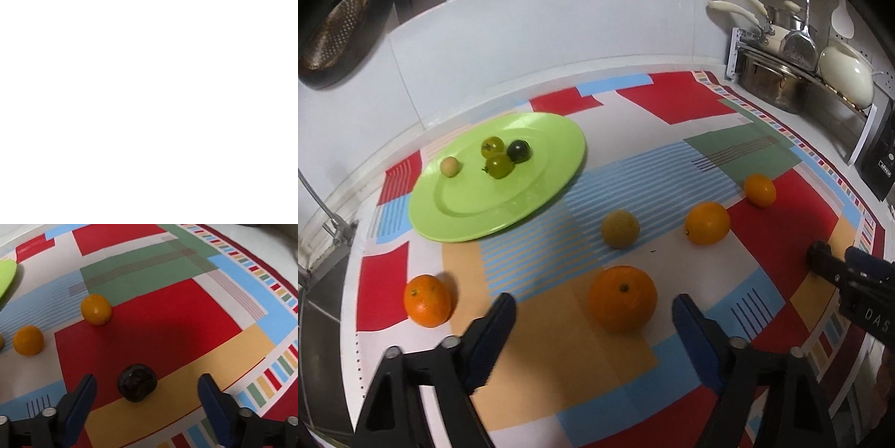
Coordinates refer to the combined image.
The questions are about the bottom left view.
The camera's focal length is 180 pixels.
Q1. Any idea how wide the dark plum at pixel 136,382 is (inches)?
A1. 1.2 in

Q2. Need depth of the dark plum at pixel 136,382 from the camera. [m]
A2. 0.126 m

